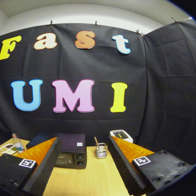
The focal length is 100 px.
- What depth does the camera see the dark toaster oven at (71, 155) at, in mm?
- 414 mm
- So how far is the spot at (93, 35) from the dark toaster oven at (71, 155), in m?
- 1.096 m
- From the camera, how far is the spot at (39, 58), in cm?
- 72.0 cm
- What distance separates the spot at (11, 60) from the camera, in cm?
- 64.4 cm
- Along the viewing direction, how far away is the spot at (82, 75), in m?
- 0.816 m
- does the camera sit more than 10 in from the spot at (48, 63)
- yes
